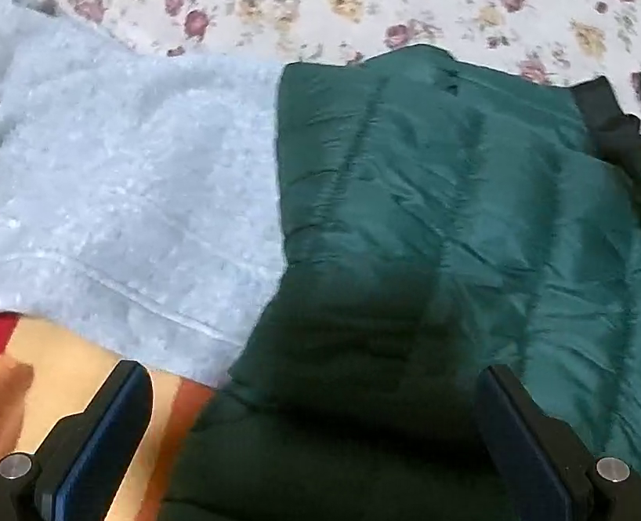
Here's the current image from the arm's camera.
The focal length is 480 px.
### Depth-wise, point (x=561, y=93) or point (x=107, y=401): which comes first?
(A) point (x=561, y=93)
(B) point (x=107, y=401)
B

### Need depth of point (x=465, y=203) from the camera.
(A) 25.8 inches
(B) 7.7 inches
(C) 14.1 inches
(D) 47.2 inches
B

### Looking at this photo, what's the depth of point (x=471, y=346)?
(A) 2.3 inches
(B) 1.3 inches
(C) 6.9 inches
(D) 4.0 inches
C

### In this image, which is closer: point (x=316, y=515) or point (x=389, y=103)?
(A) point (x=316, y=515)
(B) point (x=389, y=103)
A

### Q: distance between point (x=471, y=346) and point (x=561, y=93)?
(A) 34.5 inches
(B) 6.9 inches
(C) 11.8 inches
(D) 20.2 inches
B

